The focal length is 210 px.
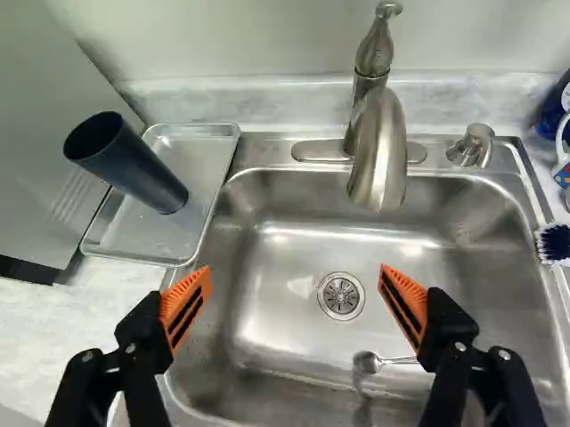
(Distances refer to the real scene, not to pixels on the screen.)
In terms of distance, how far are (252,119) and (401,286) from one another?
46.5cm

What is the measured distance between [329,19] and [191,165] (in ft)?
1.205

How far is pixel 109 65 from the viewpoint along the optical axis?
437mm

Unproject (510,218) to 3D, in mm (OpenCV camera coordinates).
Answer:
(368, -8, 351)

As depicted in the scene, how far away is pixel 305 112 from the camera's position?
0.449m

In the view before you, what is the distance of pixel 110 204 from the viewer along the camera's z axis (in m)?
0.422

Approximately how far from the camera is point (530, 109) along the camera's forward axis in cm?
37.3

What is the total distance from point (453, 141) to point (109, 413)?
0.718m

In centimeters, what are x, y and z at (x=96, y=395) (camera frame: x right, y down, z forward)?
(-9.4, 8.3, 9.9)

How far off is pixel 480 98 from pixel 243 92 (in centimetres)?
44.3

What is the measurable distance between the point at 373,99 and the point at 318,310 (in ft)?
1.488

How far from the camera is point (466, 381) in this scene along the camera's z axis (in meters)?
0.089

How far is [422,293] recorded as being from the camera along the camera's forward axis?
0.449 feet

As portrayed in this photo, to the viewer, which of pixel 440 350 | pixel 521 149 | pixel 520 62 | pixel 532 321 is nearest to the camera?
pixel 440 350

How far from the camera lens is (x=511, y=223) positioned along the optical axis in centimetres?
35.0

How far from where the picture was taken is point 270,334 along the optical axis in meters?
0.494

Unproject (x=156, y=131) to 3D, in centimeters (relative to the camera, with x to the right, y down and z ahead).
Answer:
(-32.3, -21.7, 50.1)

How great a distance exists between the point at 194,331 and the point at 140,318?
310 millimetres

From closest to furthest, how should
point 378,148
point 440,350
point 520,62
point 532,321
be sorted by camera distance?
point 440,350 < point 378,148 < point 532,321 < point 520,62

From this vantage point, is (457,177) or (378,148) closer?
(378,148)

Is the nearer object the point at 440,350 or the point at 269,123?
the point at 440,350

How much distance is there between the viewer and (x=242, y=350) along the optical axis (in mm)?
473

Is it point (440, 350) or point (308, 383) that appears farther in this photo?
point (308, 383)
